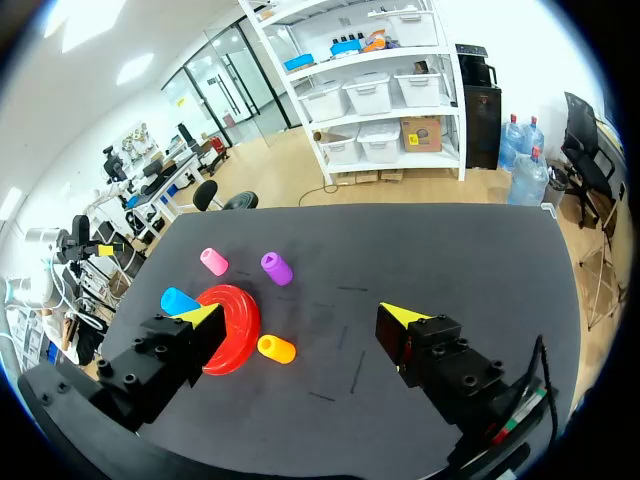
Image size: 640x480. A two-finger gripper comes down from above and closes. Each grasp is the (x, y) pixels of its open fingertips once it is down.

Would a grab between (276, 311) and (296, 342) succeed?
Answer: No

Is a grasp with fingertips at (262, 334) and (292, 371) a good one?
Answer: Yes

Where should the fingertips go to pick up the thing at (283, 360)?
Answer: [[271, 366], [287, 334]]

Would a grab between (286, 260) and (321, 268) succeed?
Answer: No

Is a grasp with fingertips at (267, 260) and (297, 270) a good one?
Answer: Yes

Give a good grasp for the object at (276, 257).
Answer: [[266, 281], [291, 259]]

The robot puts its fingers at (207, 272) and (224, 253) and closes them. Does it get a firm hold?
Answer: Yes

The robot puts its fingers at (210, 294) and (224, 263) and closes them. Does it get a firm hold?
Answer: No

